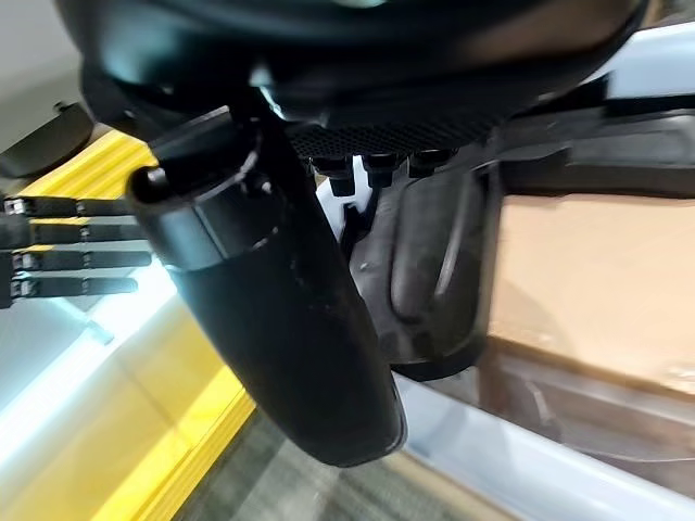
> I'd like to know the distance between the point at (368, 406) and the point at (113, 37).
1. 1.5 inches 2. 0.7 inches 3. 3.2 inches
3. 3.2 inches
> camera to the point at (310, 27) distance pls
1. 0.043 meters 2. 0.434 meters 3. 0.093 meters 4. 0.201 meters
1. 0.043 meters
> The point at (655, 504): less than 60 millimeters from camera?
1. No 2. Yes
1. No
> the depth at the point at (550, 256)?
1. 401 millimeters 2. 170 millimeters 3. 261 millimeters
3. 261 millimeters
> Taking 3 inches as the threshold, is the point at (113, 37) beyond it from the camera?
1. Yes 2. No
2. No
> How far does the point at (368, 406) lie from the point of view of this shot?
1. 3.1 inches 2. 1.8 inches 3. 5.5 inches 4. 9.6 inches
1. 3.1 inches
